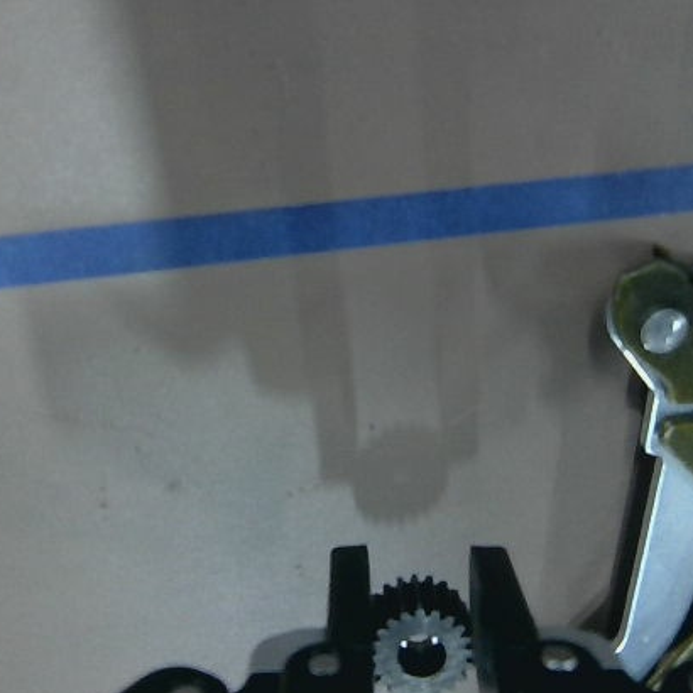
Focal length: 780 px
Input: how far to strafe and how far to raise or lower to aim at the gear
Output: About 0.000 metres to the right and 0.005 metres down.
